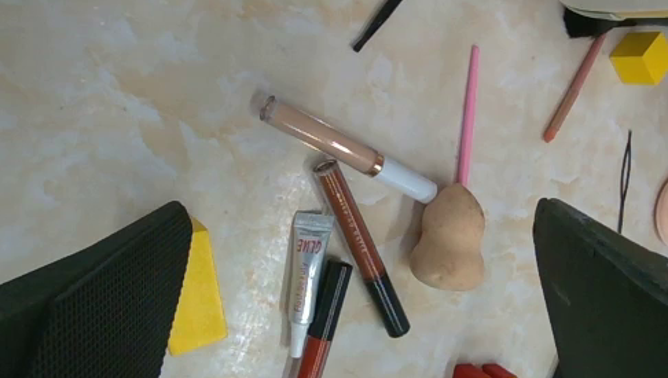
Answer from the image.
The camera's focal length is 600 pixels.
Looking at this photo, what's the depth of the pink stick seen at 469,113? Roughly is fine.
Answer:
That's 33 centimetres.
Compute the norm of the vector from the pink stick seen at 469,113 to the surface at 138,275. Roughly is fine.
Answer:
Estimated: 25 centimetres.
For this image, determine the depth of the surface at 138,275. Roughly is fine.
Answer:
12 centimetres from the camera.
Find which of the surface at 646,260 and the beige sponge seen at 448,241 lies farther from the camera.
Answer:
It would be the beige sponge seen at 448,241.
So how far away from us is the surface at 70,70 in this picture? Roughly is fine.
Answer:
24 centimetres.
dist the beige sponge seen at 448,241 to the surface at 382,283? Roughly is fine.
Answer:
Somewhere around 4 centimetres.
Which one is closer up, the surface at 485,294 or the surface at 382,283?
Answer:
It looks like the surface at 382,283 is nearer.
How far away does the surface at 362,264 sit from the point where this was shot? Roughly is fine.
Answer:
Close to 31 centimetres.
